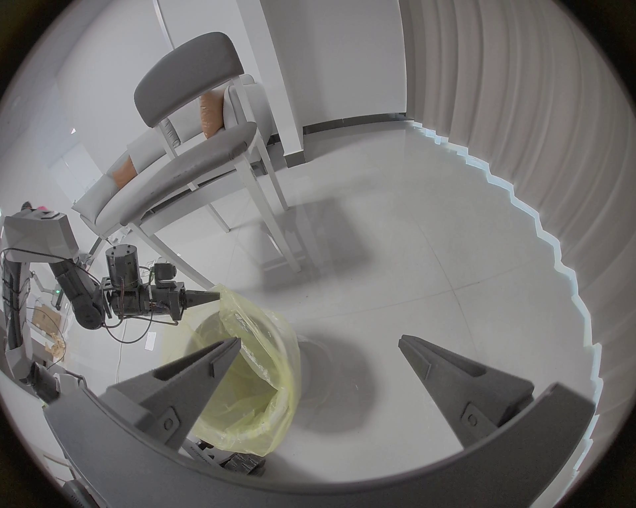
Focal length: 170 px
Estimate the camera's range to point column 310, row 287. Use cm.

55.7

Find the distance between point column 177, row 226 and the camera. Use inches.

41.3

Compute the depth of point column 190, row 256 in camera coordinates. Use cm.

79.8

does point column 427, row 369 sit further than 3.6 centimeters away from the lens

Yes.

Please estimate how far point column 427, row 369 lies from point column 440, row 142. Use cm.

164.1

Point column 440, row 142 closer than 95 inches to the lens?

Yes.

